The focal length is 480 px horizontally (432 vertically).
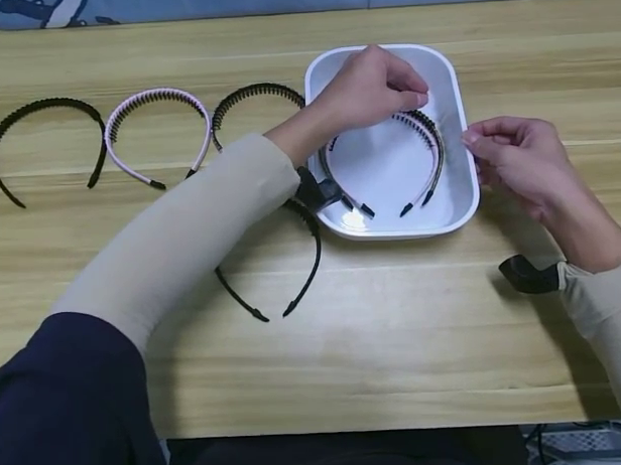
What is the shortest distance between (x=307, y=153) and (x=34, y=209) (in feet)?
1.132

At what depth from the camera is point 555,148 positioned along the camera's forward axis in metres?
0.427

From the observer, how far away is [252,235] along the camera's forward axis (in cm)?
53.4

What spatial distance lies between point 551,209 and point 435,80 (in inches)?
8.82

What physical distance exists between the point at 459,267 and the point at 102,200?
40.5 cm

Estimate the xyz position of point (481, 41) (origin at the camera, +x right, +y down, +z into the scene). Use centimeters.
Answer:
(22.0, -27.4, 59.6)

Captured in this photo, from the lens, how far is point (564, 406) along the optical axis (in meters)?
0.475

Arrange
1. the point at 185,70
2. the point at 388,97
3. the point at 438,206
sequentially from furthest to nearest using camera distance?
the point at 185,70
the point at 438,206
the point at 388,97

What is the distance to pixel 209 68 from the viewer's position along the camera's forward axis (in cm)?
59.0

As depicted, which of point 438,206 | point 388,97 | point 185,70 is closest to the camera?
point 388,97

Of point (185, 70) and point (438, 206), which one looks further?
point (185, 70)

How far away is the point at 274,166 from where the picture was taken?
0.383 m

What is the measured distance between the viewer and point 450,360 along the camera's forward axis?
0.486 meters

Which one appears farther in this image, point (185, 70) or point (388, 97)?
point (185, 70)

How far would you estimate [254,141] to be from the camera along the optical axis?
381 millimetres

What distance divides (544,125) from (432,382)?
28.8 centimetres

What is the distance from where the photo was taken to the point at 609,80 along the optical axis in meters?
0.566

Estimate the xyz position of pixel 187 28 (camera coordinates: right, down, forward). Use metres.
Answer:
(-0.167, -0.308, 0.621)

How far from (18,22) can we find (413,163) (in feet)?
1.840

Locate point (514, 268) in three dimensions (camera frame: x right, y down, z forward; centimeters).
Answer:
(19.0, 3.6, 45.8)

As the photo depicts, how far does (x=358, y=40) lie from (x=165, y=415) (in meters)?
0.527

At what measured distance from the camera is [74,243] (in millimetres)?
533
